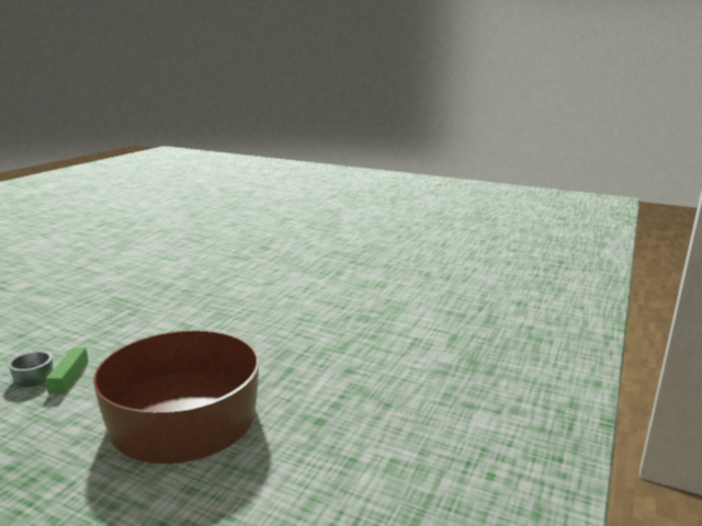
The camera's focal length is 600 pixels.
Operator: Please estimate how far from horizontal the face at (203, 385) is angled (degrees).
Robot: 0
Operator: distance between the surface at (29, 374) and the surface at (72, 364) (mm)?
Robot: 32
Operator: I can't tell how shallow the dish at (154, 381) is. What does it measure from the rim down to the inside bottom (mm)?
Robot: 35
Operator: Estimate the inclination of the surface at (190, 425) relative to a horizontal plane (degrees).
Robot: 85
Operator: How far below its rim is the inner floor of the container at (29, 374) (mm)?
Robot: 12
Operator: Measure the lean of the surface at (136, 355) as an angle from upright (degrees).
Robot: 4
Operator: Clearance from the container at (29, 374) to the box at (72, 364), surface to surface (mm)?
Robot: 7
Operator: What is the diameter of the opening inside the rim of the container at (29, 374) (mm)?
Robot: 28
